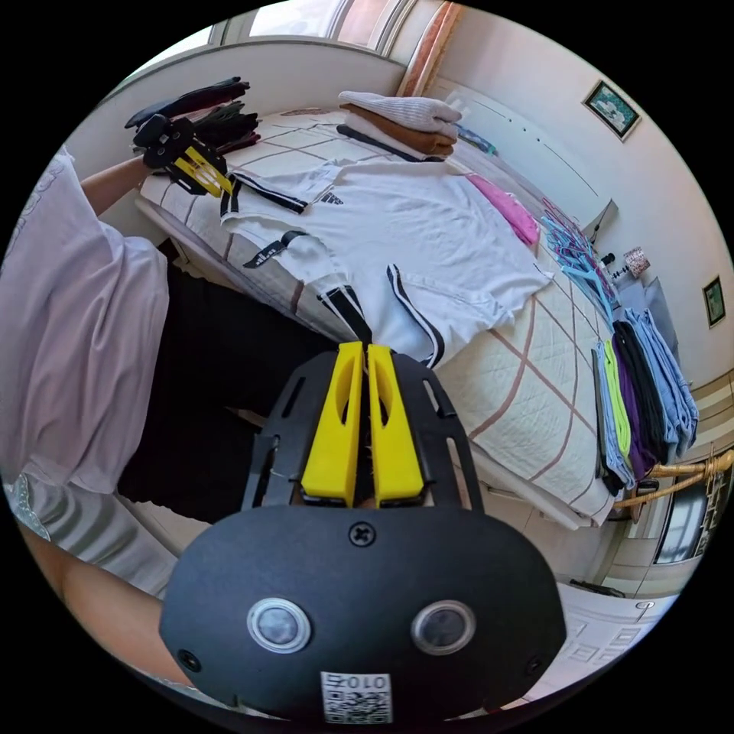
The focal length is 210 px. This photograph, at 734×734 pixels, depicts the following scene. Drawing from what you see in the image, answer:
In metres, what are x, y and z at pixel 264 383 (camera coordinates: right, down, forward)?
(-0.152, 0.013, 0.298)

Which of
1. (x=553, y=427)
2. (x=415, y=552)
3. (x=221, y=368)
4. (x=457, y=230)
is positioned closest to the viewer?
(x=415, y=552)

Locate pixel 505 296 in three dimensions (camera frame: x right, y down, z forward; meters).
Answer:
(0.292, -0.164, 0.376)

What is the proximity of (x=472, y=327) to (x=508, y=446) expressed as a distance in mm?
238

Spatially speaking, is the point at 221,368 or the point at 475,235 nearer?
the point at 221,368

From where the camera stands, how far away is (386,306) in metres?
0.309

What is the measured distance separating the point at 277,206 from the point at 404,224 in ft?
0.817

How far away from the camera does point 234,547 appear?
0.039 m

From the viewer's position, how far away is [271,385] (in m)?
0.301

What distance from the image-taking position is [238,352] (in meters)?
0.277

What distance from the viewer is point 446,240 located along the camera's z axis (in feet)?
1.223

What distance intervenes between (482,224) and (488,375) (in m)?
0.445

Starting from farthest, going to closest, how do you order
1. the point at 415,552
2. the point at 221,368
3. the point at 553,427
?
1. the point at 553,427
2. the point at 221,368
3. the point at 415,552

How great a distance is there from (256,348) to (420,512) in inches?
12.05

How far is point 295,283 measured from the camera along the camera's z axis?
13.18 inches

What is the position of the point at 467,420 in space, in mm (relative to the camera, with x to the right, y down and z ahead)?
(180, 82, 352)

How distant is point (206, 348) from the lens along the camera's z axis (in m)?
0.256

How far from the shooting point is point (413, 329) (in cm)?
30.9

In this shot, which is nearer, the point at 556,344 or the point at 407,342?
the point at 407,342

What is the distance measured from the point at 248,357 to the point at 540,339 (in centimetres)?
56.5

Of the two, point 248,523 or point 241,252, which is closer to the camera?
point 248,523

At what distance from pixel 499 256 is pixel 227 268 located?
63.6 cm

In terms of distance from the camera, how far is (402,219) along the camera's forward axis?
361 millimetres
